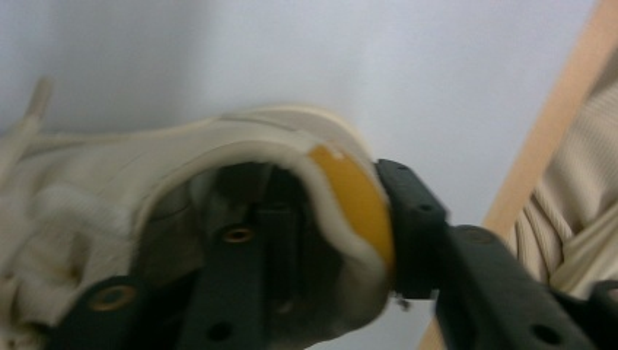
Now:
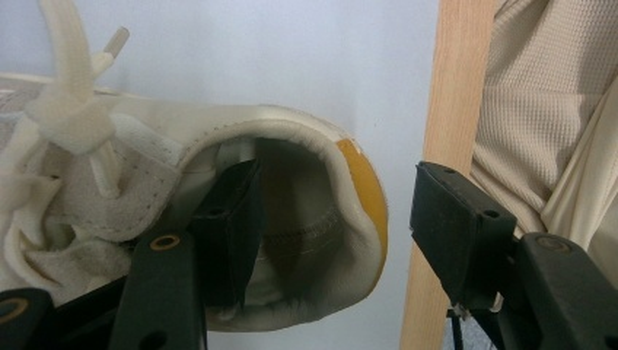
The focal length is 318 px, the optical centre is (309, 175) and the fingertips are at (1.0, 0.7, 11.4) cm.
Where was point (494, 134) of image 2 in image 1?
[555, 157]
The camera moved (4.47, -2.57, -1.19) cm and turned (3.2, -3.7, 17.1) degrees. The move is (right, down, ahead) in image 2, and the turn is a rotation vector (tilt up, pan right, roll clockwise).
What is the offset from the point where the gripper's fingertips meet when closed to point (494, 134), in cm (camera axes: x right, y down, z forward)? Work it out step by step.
Match in image 1: (555, 157)
Lens distortion: small
With the camera's turn undone = (555, 157) rotated by (-3.2, 3.7, -17.1) degrees = (572, 96)
Shift in x = 572 - 494 = 78 px
Pixels from centre = 572 - 309 = 263 px
Depth = (focal length * move right - pixels from centre * move ahead) / shift = (318 * 4.47 - 263 * (-1.19)) / 78 = (1421.46 - (-312.97)) / 78 = 1734.43 / 78 = 22.2 cm
Right of the camera: about 13.1 cm
Down from the camera: about -2.9 cm
Offset = (right, down, depth) - fingertips = (13.1, -2.9, 22.2) - (1.0, 0.7, 11.4) = (12.1, -3.6, 10.8) cm
Would closing now pinch that exact spot? no
